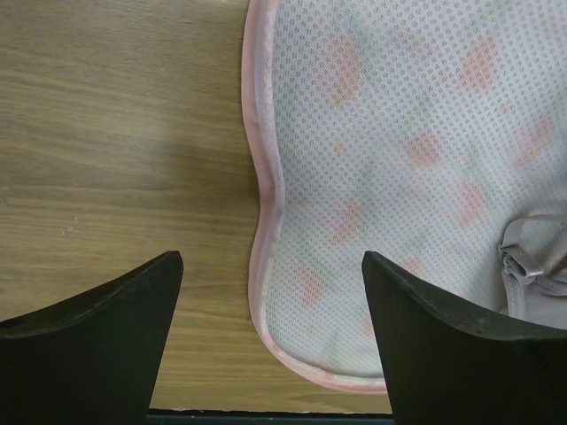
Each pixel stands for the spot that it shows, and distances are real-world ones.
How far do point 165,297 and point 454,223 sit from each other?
0.159 m

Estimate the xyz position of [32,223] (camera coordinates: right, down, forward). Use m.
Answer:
(-0.126, 0.003, 0.170)

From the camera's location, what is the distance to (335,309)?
0.219 metres

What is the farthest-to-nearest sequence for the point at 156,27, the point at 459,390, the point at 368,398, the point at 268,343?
1. the point at 368,398
2. the point at 268,343
3. the point at 156,27
4. the point at 459,390

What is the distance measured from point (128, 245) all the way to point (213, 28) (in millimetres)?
114

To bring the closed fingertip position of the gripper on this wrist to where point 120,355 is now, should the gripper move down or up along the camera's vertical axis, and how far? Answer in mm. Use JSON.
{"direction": "down", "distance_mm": 20}

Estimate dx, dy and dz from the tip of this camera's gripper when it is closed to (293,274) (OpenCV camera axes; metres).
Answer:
(0.011, 0.015, 0.053)

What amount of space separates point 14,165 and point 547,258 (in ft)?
0.948

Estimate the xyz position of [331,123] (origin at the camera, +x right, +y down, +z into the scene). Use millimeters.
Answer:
(21, -44, 162)

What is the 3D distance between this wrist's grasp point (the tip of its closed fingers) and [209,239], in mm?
51

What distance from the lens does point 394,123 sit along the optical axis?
16.5cm

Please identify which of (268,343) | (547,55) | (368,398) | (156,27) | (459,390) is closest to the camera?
(459,390)

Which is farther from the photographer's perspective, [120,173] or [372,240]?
[372,240]

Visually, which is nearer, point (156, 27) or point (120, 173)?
point (156, 27)

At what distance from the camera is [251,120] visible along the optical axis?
0.156m

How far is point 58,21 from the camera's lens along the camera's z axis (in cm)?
13.2

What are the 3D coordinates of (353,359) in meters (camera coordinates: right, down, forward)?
(0.048, 0.100, 0.244)

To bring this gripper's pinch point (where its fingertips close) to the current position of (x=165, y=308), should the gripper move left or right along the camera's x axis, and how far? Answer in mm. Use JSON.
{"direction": "left", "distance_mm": 39}

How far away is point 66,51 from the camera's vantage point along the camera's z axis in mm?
137

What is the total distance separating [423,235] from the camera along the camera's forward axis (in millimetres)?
198

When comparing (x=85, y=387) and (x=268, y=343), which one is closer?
(x=85, y=387)

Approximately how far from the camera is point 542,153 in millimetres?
183

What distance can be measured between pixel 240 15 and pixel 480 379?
0.145 m

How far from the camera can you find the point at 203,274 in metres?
0.196

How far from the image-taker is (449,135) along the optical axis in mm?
171

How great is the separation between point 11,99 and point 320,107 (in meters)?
0.131

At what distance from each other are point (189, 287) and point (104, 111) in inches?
4.02
